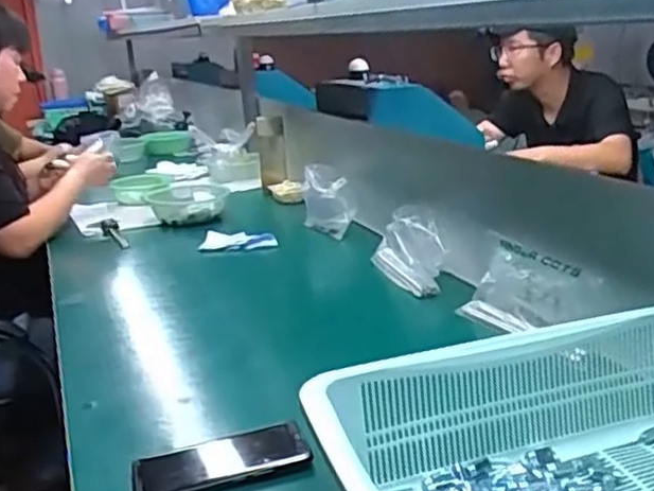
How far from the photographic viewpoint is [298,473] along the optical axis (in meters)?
0.694

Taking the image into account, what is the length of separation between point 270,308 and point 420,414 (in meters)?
0.809

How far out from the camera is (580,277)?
872mm

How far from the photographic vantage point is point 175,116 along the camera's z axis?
284.2cm

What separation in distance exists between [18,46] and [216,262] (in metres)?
0.645

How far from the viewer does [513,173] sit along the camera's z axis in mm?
1311

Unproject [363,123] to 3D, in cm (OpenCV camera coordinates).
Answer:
(7.5, -25.3, 149.1)

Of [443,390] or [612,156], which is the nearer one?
[443,390]

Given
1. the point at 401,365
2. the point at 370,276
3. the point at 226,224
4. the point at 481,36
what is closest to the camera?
the point at 401,365

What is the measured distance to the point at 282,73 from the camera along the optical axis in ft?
7.533

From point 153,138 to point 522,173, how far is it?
1613 mm

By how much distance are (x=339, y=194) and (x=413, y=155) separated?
0.175m

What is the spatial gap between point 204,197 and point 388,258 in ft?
2.053

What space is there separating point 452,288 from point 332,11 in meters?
0.491

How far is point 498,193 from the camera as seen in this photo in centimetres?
133.8

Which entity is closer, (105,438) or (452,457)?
(452,457)

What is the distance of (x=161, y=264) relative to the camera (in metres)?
1.507

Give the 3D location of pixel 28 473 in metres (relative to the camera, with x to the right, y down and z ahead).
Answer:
(-0.658, 0.503, 1.655)

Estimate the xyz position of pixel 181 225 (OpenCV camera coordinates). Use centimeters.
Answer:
(-32.4, -4.6, 164.3)

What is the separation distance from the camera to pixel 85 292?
1.329 m

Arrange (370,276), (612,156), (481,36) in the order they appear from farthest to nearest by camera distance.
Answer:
(481,36), (612,156), (370,276)

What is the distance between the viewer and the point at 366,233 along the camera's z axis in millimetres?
1447

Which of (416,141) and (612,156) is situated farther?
(612,156)
